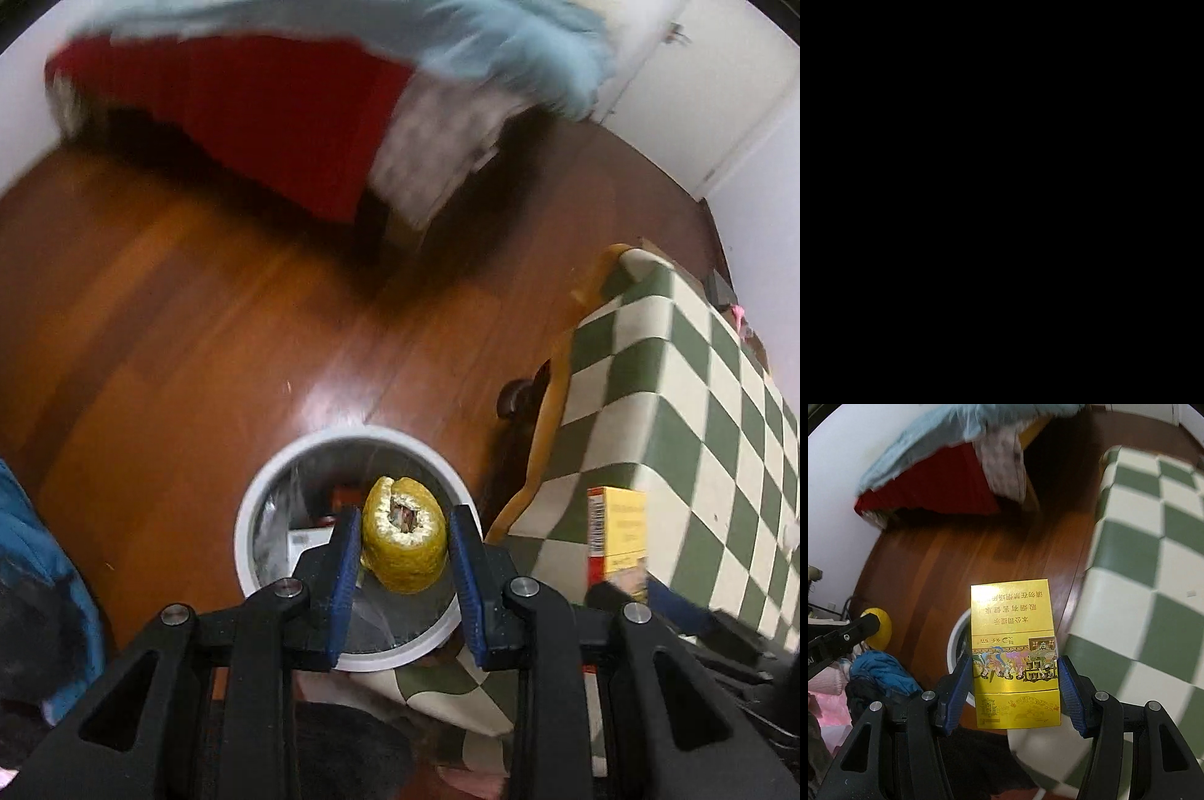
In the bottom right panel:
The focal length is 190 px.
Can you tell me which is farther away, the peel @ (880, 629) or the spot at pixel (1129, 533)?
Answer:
Comparing how far the peel @ (880, 629) and the spot at pixel (1129, 533) are from the camera, the farther is the spot at pixel (1129, 533).
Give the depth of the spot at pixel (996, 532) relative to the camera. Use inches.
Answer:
The spot at pixel (996, 532) sits 33.1 inches from the camera.
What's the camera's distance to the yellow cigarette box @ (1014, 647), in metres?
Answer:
The z-distance from the camera to the yellow cigarette box @ (1014, 647) is 0.112 metres.
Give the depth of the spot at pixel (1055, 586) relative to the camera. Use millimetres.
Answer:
Looking through the camera, the spot at pixel (1055, 586) is about 643 millimetres away.
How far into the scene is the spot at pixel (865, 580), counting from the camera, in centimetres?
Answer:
Looking through the camera, the spot at pixel (865, 580) is about 134.0 centimetres away.
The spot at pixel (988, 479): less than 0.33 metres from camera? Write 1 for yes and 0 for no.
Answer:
0
